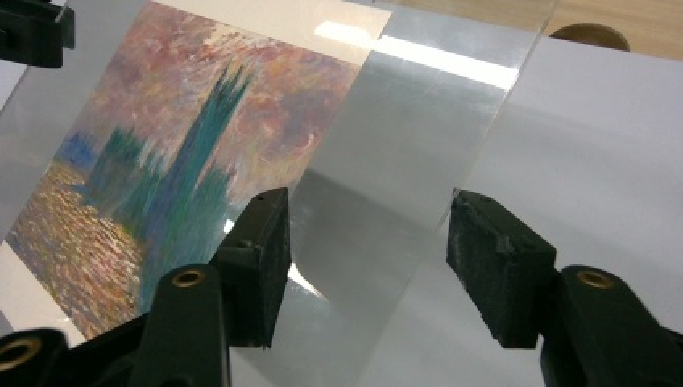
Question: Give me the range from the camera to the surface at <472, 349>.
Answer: 16.5 centimeters

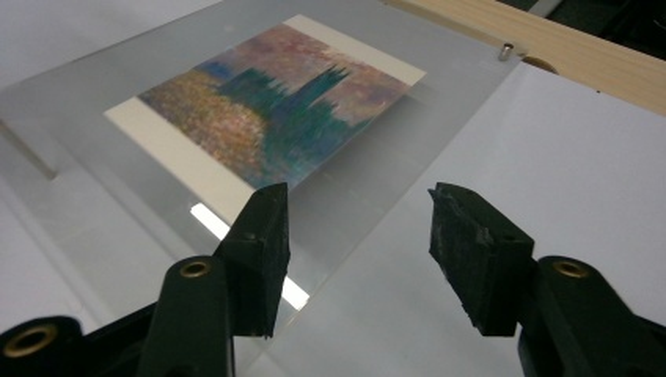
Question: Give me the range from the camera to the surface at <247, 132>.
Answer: 20.6 centimeters

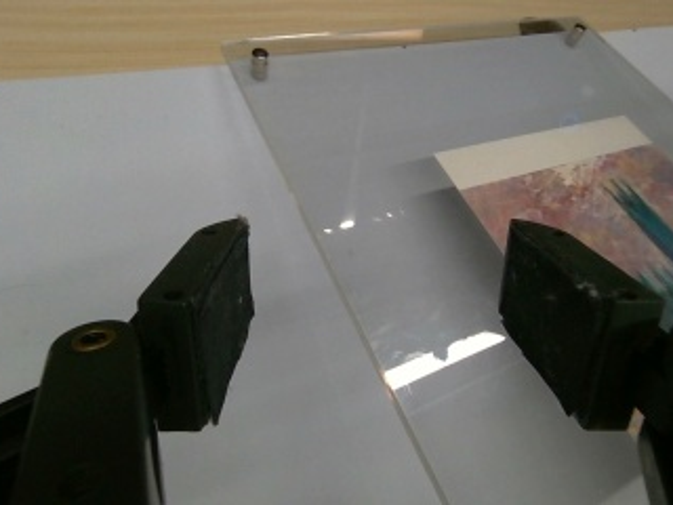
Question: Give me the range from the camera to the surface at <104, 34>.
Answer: 22.0 centimeters

